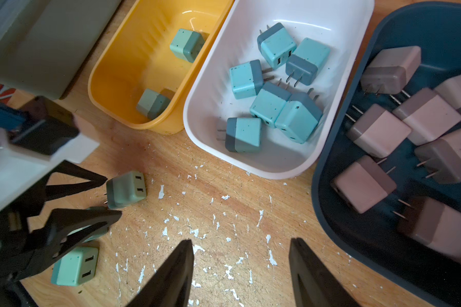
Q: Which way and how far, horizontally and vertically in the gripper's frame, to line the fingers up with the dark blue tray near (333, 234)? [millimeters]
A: To center the dark blue tray near (333, 234) on the tool axis, the gripper moves 77 millimeters right and 36 millimeters down.
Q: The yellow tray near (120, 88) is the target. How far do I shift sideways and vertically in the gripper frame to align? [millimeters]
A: The sideways and vertical offset from the gripper's axis to the yellow tray near (120, 88) is 210 millimeters left and 44 millimeters up.
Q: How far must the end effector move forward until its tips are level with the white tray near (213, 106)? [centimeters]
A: 19.9 centimeters more.
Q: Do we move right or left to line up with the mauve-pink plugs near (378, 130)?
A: The mauve-pink plugs near (378, 130)? right.
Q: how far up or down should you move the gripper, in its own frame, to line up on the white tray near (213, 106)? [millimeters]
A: The up/down move of the end effector in its own frame that lines it up with the white tray near (213, 106) is 26 millimeters up.
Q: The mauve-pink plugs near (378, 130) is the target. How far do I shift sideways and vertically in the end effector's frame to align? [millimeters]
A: It's 149 millimeters right and 21 millimeters up in the gripper's frame.
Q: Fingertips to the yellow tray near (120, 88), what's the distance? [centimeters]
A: Around 32.6 centimeters to the yellow tray near (120, 88).
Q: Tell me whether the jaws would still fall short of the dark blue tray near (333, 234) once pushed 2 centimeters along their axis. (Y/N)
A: Y.
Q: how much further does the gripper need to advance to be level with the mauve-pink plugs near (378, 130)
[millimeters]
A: Still 116 millimeters.
